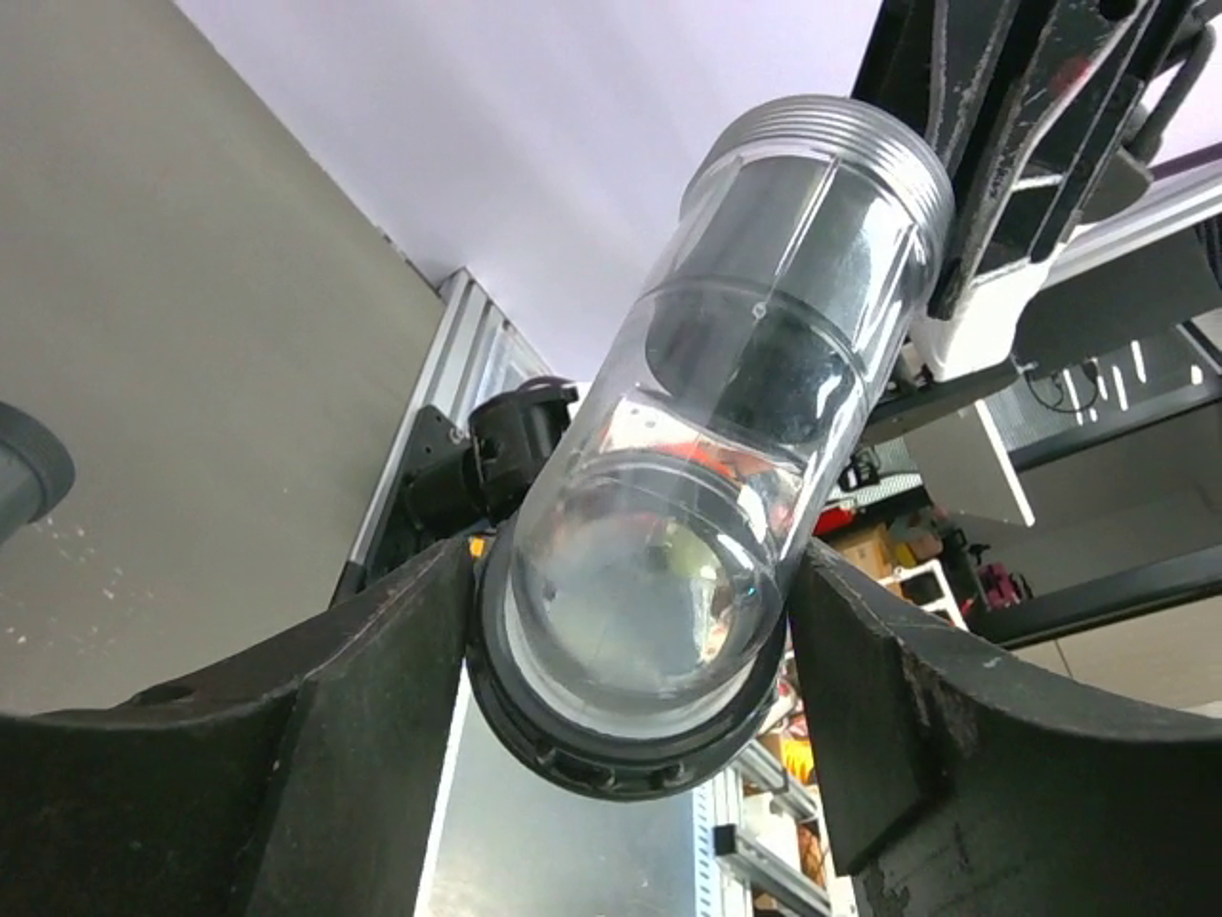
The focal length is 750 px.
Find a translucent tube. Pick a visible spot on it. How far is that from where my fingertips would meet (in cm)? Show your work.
Where the fingertips would meet: at (625, 556), depth ≈ 14.9 cm
Translucent tube: at (663, 526), depth ≈ 12.2 cm
Ahead = object depth - fingertip depth = 12.2 - 14.9 = -2.7 cm
Right of the fingertips ≈ 0.6 cm
Down from the fingertips ≈ -0.8 cm
Straight-line distance = √(ahead² + right² + down²) = √((-2.7)² + 0.6² + (-0.8)²) = 2.9 cm
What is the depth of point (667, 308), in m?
0.140
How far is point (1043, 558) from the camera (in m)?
4.970
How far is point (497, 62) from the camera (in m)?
0.619
